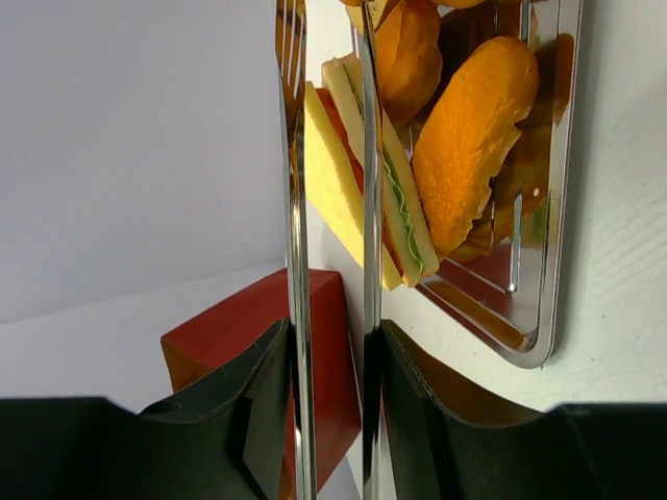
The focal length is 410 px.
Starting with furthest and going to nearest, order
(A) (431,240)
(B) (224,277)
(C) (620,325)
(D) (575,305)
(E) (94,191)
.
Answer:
(B) (224,277) > (E) (94,191) > (A) (431,240) > (D) (575,305) > (C) (620,325)

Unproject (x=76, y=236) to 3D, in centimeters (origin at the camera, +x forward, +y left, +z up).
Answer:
(82.9, 54.2, 4.0)

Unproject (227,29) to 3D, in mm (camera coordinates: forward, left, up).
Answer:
(553, 156, 309)

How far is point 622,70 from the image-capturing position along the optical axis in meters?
0.169

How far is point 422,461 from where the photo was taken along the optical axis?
0.240ft

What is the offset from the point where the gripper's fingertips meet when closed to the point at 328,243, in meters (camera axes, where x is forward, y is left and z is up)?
(0.550, 0.021, 0.041)

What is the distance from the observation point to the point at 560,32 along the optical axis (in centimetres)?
18.5

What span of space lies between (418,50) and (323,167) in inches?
3.54

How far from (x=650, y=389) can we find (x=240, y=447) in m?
0.206

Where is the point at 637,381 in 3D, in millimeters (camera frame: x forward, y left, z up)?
(196, -143, -61)

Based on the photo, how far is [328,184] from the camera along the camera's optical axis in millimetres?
275

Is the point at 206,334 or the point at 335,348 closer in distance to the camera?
the point at 206,334

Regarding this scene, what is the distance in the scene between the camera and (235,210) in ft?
3.087

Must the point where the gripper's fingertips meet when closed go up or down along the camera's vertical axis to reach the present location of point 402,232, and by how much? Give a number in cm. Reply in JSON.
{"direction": "up", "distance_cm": 3.4}

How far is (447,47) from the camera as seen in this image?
269mm

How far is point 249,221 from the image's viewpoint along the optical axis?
1004 millimetres

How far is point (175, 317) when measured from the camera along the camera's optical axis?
114.5 cm

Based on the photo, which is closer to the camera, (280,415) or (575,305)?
(280,415)

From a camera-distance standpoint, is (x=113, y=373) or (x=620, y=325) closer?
(x=620, y=325)

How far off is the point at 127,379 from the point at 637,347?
1145 mm

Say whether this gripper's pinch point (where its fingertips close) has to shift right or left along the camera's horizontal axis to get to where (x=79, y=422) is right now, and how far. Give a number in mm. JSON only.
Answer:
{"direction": "left", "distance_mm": 20}

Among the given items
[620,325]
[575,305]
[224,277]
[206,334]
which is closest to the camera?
[620,325]

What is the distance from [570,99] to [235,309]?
1.543ft

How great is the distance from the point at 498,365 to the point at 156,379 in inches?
39.51

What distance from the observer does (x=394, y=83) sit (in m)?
0.257

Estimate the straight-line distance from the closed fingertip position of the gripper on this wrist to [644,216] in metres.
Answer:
0.139
